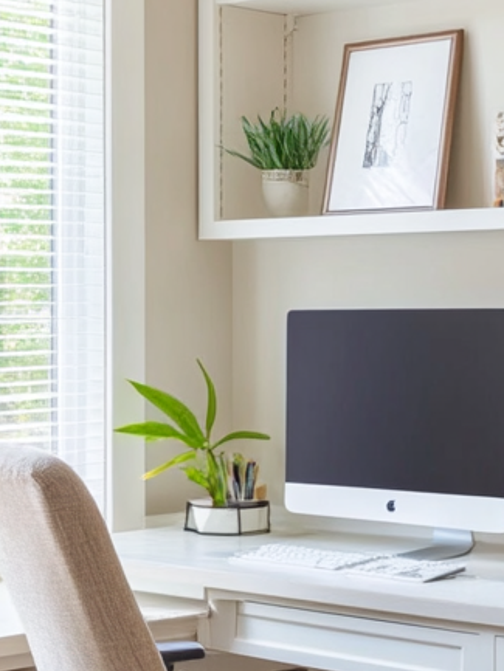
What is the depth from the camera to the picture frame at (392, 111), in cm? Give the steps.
Opposite edges: (403, 37), (383, 211)
Real span across the line of sight ≈ 35.2 cm
Span in pixels = √((403 - 383)² + (211 - 37)²) = 175 px
Focal length ≈ 1620 px
Depth = focal length × real span / span in pixels = 1620 × 35.2 / 175 = 325.9 cm
